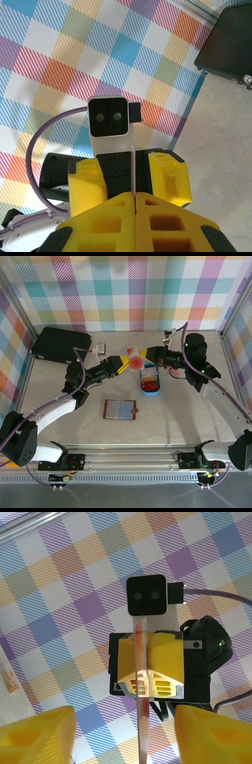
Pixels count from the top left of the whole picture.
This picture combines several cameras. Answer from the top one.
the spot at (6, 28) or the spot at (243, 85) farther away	the spot at (6, 28)
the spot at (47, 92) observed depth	69 centimetres
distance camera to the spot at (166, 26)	74 centimetres
